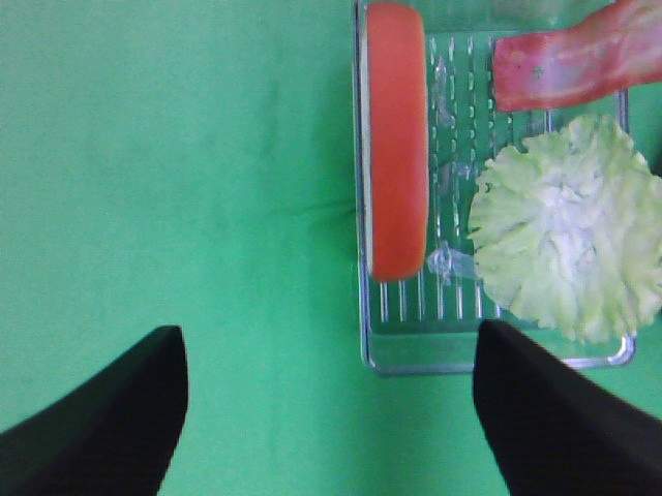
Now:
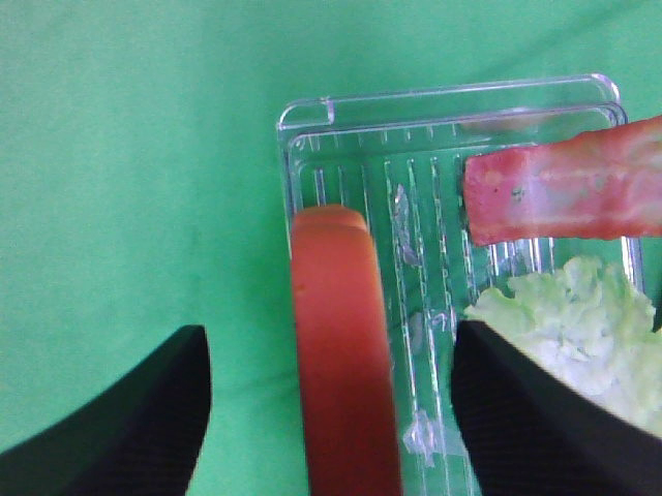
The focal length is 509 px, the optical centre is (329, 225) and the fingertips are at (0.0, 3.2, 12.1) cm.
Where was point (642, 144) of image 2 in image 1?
[633, 10]
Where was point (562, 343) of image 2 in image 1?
[562, 188]
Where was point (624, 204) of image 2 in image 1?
[617, 62]
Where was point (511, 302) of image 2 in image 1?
[524, 156]
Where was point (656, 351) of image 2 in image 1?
[632, 176]
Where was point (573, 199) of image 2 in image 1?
[580, 72]
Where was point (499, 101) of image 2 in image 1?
out of view
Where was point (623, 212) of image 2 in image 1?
[616, 69]
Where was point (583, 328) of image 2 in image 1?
[580, 173]
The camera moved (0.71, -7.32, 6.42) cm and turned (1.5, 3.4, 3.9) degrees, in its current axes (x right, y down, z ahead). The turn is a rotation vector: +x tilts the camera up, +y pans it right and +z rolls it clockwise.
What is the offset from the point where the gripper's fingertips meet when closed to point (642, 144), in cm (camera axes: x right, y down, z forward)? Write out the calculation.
In image 1: (633, 10)
Lens distortion: small
With the camera's turn undone = (633, 10) rotated by (-1.5, -3.4, -3.9) degrees = (576, 14)
Parallax in y = 14 - 144 = -130 px
Pixels from centre = 14 - 225 = -211 px
Depth = (focal length · move down - pixels from centre · move ahead) / parallax = (509 · (-7.32) - (-211) · 6.42) / (-130) = (-3725.88 - (-1354.62)) / (-130) = -2371.26 / (-130) = 18.2 cm
Right of the camera ≈ 11.0 cm
Down from the camera ≈ -2.9 cm
Offset = (right, down, depth) - fingertips = (11.0, -2.9, 18.2) - (0.0, 3.2, 12.1) = (11.0, -6.1, 6.1) cm
Between the fingers? no
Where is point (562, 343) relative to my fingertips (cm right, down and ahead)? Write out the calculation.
In image 1: (562, 188)
Lens distortion: small
With the camera's turn undone = (562, 188) rotated by (-1.5, -3.4, -3.9) degrees = (524, 188)
Parallax in y = 188 - 343 = -155 px
Pixels from centre = 188 - 225 = -37 px
Depth = (focal length · move down - pixels from centre · move ahead) / parallax = (509 · (-7.32) - (-37) · 6.42) / (-155) = (-3725.88 - (-237.54)) / (-155) = -3488.34 / (-155) = 22.5 cm
Right of the camera = (x - centre x) · depth / focal length = (562 - 329) · 22.5 / 509 = 10.3 cm
Down from the camera = (y - centre y) · depth / focal length = (343 - 225) · 22.5 / 509 = 5.2 cm
Offset = (right, down, depth) - fingertips = (10.3, 5.2, 22.5) - (0.0, 3.2, 12.1) = (10.3, 2.0, 10.4) cm
Between the fingers? no
